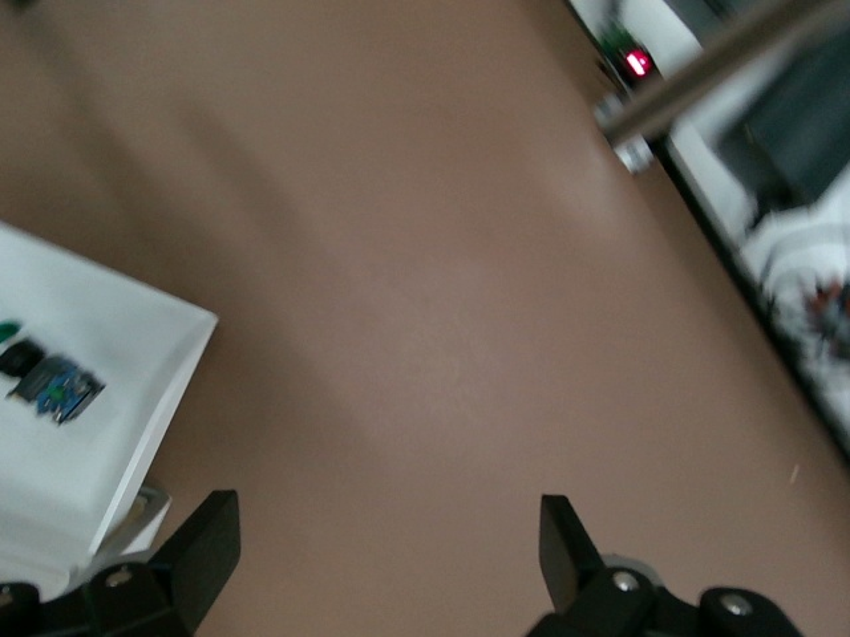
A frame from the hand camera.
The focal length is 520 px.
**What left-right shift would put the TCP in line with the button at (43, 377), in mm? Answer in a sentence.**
The left-right offset of the button at (43, 377) with respect to the end effector is 291 mm left.

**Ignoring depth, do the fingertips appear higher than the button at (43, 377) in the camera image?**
No.

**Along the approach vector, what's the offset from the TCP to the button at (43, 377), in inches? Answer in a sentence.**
The gripper's remaining advance to be level with the button at (43, 377) is 9.5 in.

